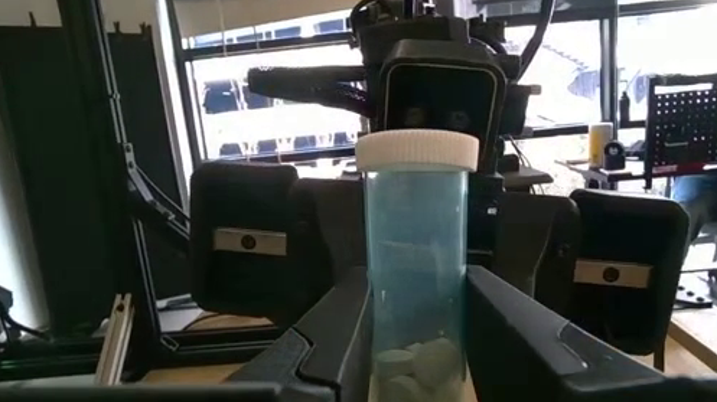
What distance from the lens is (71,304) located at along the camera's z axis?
2.792 metres

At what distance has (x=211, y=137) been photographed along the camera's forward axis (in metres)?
3.566

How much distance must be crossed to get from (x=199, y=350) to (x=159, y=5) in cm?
339.9

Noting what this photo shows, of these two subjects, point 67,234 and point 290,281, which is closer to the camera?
point 290,281

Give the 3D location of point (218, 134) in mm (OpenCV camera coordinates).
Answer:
(-1046, -498, 3556)

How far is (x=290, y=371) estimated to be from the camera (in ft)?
0.201

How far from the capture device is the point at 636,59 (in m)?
3.254

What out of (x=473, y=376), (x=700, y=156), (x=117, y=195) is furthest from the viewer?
(x=700, y=156)

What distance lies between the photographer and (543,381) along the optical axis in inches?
2.48

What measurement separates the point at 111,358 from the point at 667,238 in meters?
0.589

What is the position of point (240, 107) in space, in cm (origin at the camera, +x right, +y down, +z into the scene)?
(-87.2, -69.4, 350.4)

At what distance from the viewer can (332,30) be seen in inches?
132.28

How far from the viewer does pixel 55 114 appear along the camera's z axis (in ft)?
8.837

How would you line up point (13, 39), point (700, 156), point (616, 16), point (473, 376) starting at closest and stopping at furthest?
point (473, 376) < point (700, 156) < point (13, 39) < point (616, 16)

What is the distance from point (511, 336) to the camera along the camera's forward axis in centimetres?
7.3

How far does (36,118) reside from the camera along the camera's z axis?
2.697 m

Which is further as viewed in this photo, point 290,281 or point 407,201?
point 290,281

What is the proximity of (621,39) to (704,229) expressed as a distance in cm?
144.9

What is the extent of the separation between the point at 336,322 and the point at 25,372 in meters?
0.756

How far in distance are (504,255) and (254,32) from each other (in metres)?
3.599

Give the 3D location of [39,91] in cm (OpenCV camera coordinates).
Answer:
(-179.3, -61.7, 268.3)

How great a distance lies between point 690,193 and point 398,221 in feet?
10.276

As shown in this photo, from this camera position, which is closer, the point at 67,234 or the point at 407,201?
the point at 407,201
